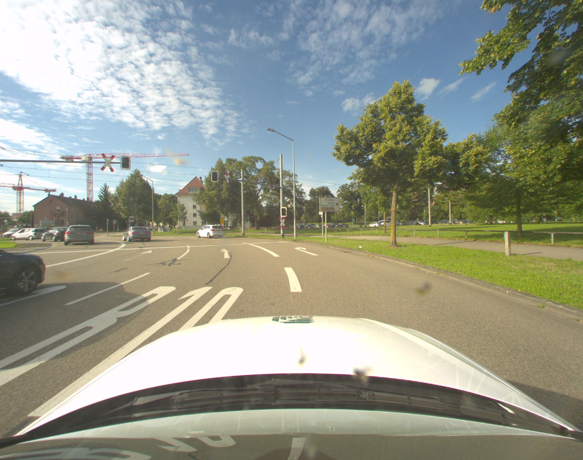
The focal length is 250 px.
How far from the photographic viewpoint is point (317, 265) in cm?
891

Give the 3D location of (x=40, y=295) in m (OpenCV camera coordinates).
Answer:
(-5.40, 1.38, 5.41)

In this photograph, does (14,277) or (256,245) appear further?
(256,245)

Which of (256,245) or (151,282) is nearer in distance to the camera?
(151,282)

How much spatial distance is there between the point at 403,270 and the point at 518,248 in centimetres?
833

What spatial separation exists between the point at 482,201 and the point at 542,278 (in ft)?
43.4

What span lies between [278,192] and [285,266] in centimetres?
4129

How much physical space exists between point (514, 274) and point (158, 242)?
24.0 m

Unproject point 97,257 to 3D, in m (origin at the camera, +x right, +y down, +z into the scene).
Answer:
(-9.12, 1.26, 11.76)

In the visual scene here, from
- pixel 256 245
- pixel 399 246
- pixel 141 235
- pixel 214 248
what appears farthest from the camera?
pixel 141 235

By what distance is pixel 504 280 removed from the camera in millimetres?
5898

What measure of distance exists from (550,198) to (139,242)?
1168 inches

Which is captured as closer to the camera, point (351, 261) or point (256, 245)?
point (351, 261)

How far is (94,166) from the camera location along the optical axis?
57.7ft

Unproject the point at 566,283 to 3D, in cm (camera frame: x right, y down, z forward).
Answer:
(592, 114, 553)

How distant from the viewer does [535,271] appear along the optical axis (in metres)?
7.18

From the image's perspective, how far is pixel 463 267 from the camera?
7.58 meters

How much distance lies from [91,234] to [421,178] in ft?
76.6

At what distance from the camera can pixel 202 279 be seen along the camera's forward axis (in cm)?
687

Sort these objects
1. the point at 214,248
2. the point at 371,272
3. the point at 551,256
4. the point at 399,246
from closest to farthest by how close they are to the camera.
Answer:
the point at 371,272 → the point at 551,256 → the point at 399,246 → the point at 214,248

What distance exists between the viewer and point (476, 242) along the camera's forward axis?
588 inches

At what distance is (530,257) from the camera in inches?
362

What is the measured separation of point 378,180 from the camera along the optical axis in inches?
624
